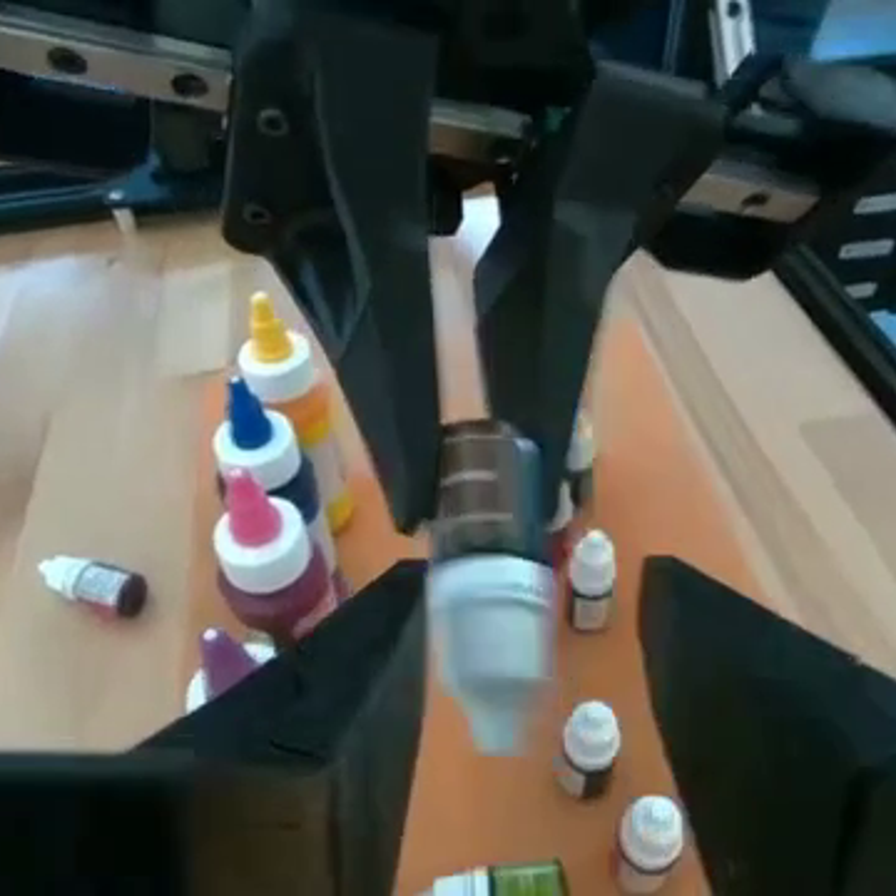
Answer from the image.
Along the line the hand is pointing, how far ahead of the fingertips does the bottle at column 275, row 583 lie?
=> roughly 11.7cm
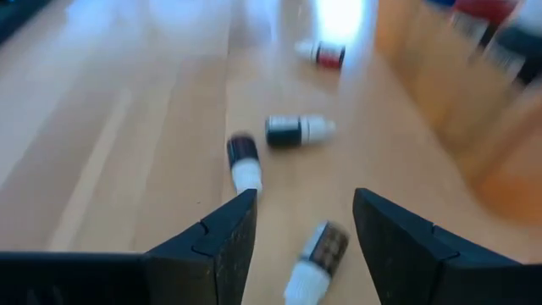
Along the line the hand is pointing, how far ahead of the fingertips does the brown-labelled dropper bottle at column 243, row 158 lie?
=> roughly 5.9cm
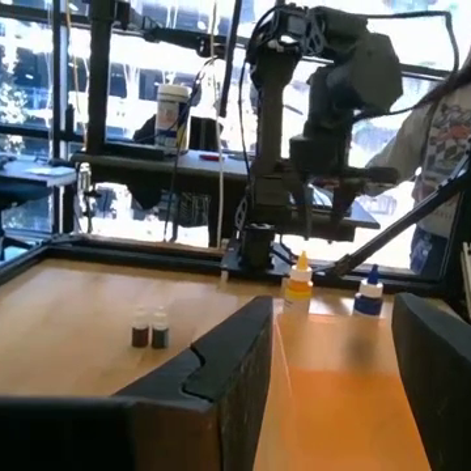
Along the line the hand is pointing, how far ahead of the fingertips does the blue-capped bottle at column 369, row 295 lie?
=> roughly 37.2cm
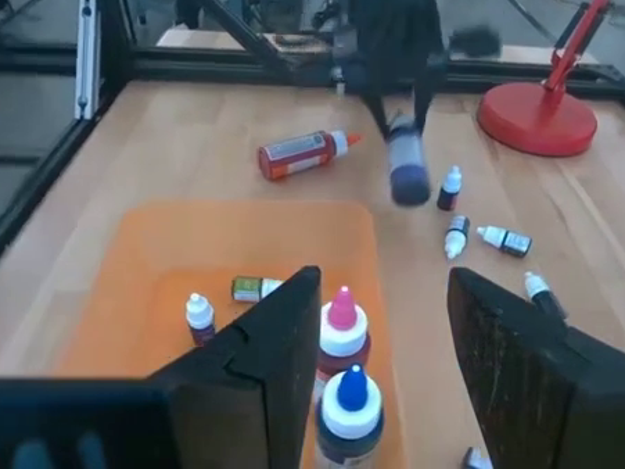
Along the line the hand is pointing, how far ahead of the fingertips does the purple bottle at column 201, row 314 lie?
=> roughly 16.9cm
